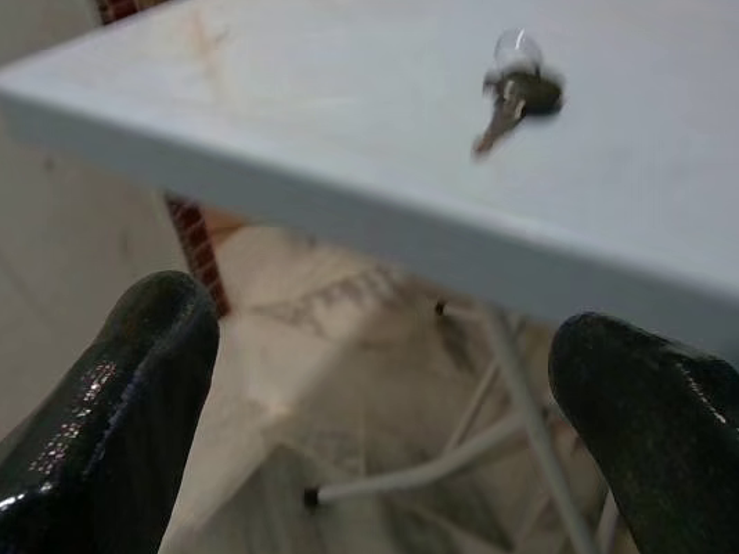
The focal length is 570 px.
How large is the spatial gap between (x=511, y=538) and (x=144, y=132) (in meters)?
0.816

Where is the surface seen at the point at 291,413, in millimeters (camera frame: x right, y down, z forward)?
(-150, 263, 1074)

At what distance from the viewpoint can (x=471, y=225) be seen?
0.240 m

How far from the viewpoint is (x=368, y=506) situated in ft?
3.028

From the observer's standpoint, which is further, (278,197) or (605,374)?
(278,197)

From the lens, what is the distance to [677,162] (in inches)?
10.19

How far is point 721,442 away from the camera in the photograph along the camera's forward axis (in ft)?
0.214

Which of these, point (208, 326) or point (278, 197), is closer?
point (208, 326)

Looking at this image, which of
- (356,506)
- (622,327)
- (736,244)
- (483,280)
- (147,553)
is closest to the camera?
(147,553)

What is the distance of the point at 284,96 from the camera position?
0.346m

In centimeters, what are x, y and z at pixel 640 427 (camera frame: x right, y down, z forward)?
(3.9, 2.1, 8.0)

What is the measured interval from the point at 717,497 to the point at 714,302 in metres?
0.160

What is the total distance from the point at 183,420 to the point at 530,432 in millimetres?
577

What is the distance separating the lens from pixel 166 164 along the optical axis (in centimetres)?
33.2

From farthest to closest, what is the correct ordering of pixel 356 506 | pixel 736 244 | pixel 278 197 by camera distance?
pixel 356 506
pixel 278 197
pixel 736 244

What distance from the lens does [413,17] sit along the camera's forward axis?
0.448 meters

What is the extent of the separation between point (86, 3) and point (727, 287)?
95.2 centimetres

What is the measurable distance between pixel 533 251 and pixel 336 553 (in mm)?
785

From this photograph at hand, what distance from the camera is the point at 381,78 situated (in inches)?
13.96

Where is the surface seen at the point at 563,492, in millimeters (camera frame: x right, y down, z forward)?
(227, 251, 652)

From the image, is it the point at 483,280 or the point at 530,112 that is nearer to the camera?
the point at 483,280

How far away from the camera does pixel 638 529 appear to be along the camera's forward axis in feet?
0.262

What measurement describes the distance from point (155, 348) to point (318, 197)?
0.692ft
